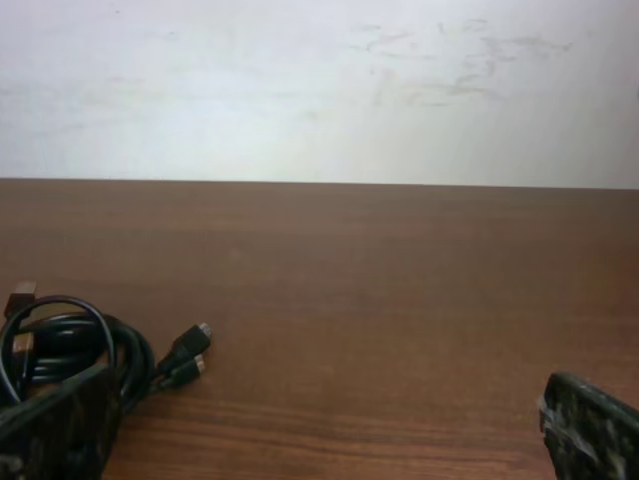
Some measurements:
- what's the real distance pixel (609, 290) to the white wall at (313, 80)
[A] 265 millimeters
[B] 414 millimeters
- B
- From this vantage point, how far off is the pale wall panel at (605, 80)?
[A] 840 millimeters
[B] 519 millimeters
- B
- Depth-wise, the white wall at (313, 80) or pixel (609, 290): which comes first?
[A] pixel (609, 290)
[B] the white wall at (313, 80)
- A
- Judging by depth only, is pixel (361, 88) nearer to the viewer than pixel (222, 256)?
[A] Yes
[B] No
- B
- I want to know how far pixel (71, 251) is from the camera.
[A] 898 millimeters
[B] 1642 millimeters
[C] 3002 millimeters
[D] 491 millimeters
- D
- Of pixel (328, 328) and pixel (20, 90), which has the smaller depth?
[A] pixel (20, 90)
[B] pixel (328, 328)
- B
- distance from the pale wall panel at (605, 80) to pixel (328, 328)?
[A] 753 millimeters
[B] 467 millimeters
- B
